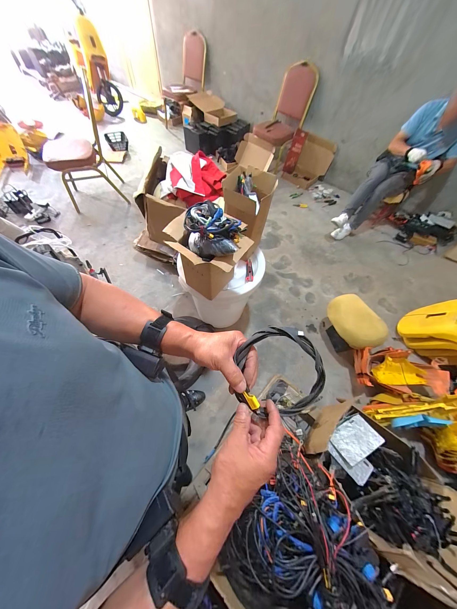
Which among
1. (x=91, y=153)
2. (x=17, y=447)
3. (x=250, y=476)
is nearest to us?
(x=17, y=447)

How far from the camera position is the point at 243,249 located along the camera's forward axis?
2.468 ft

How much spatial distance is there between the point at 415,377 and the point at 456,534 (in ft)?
2.21

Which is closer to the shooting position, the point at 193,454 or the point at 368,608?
the point at 368,608

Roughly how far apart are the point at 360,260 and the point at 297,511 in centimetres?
192.8

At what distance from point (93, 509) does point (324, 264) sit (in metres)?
1.94

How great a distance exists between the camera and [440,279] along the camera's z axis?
170.7cm

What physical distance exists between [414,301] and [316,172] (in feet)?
5.62

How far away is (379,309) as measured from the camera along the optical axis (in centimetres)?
160.8

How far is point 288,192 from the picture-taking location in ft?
7.45

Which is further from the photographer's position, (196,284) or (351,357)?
(351,357)

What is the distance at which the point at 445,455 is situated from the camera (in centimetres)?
100.6

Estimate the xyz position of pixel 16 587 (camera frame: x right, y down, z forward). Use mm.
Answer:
(-123, 164, 117)

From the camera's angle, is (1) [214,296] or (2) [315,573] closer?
(2) [315,573]

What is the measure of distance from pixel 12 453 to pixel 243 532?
2.415ft

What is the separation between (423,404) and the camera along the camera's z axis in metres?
1.04

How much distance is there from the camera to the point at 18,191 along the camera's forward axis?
179.4 centimetres

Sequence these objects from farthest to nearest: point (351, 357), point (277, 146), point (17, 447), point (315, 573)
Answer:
point (277, 146), point (351, 357), point (315, 573), point (17, 447)

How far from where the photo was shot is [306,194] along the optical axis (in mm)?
2284

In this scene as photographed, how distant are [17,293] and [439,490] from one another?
1407 mm

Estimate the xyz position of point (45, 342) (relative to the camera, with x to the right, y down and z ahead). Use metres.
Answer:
(-0.157, 0.033, 0.174)

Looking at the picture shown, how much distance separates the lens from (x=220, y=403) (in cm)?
122.7

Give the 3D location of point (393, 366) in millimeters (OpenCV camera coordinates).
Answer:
(994, 371, 1222)
